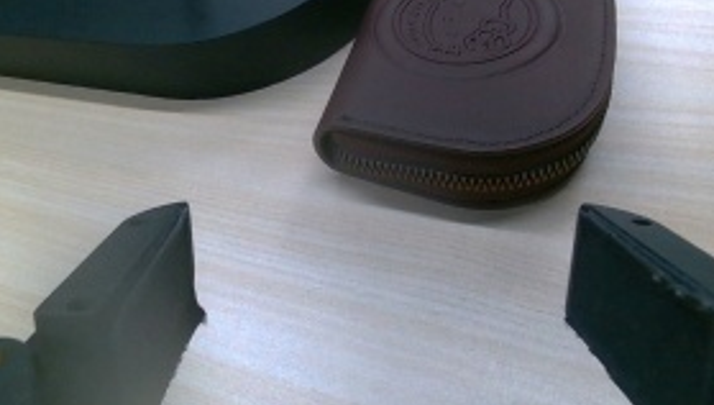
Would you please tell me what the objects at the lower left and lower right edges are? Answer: They are the two dark fingers of the gripper.
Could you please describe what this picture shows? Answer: A dark brown zipped case with an embossed design lies on a pale wood-grain surface beside part of a dark, rounded object, with two gripper fingers in the foreground.
i need the depth for the brown zipped pouch at pixel (x=479, y=49)
I need it in m. Round it. Answer: 0.18
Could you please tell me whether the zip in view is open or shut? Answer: Zipped shut
So is the point at pixel (x=111, y=70) further from the camera than 0.5 m, would you say? (yes/no) Answer: no
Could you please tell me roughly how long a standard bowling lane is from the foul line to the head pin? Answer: About 18 metres (60 feet)
Checking: how far is the brown zipped pouch at pixel (x=479, y=49) from the point at pixel (x=111, y=70)? I need it in m. Round it. Answer: 0.15
What's the distance to pixel (x=446, y=188) from the camera position? I need it in m. Round it. Answer: 0.17
